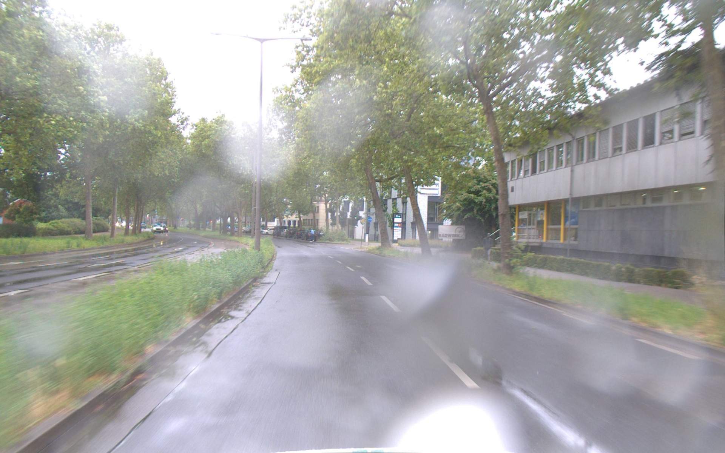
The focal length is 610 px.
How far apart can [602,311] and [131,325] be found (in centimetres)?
895

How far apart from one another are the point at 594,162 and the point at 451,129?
878 centimetres

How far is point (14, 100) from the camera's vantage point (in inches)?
1225

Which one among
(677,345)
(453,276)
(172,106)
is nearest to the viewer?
(677,345)

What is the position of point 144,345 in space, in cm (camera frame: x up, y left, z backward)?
(-130, 249, -678)

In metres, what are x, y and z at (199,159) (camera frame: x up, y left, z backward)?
(7.28, 20.27, -73.31)

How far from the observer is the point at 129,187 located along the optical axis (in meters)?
67.1

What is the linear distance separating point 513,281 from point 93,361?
1474cm

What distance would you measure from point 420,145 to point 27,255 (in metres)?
20.9

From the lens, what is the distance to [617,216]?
33.1 meters

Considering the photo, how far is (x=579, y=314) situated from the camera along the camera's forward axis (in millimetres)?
12491

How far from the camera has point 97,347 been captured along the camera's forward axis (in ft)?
19.0

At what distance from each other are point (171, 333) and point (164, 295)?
0.60m

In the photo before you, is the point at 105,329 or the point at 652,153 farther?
the point at 652,153

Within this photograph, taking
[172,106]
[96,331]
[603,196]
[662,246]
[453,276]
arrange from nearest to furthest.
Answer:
[96,331] → [453,276] → [662,246] → [603,196] → [172,106]

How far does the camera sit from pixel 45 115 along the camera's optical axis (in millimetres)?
31687

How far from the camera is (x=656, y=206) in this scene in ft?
96.5

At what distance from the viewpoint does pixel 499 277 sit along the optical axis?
18.8m

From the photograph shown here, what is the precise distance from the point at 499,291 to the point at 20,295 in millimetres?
11964

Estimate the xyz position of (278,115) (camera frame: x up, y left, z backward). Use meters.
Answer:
(7.90, 6.92, -47.04)

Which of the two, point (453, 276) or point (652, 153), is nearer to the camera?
point (453, 276)

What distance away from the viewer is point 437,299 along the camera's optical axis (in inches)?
577

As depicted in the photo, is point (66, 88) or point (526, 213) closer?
point (66, 88)
